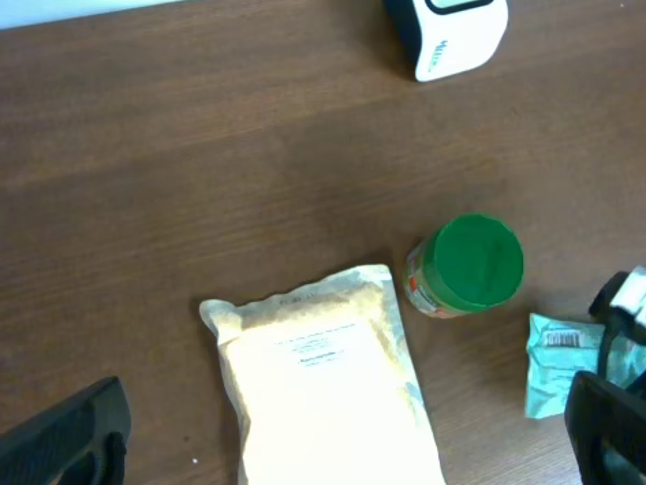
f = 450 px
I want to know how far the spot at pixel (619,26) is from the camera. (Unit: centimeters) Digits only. 47.2
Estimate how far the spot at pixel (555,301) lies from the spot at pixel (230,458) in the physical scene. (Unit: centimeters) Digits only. 29.7
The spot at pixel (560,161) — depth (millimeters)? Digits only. 418
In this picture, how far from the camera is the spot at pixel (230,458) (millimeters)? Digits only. 324
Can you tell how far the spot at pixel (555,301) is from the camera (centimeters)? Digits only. 37.9
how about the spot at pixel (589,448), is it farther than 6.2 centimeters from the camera Yes.
